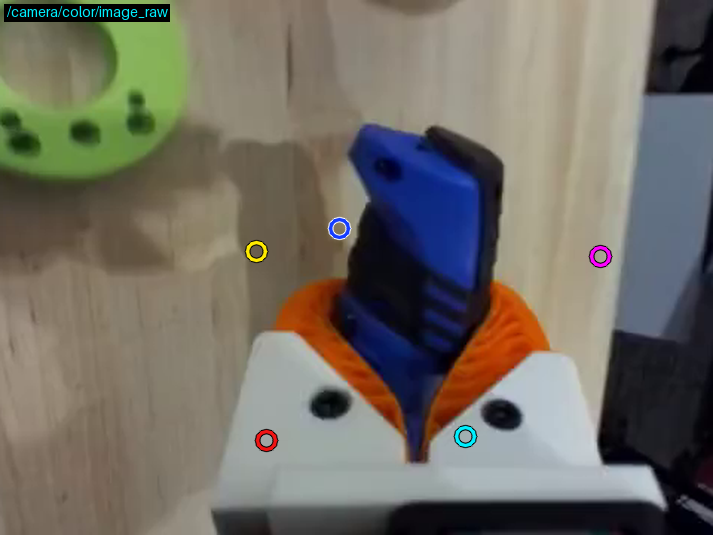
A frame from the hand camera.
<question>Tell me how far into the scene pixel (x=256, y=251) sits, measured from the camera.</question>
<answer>27.2 cm.</answer>
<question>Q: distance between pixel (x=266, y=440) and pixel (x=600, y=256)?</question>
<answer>39.0 cm.</answer>
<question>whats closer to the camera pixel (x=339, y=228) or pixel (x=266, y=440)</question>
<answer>Pixel (x=266, y=440).</answer>
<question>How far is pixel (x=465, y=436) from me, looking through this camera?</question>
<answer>13.3 cm.</answer>
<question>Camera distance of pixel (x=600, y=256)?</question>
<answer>44.5 cm.</answer>
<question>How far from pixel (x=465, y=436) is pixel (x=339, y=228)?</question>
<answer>17.8 cm.</answer>
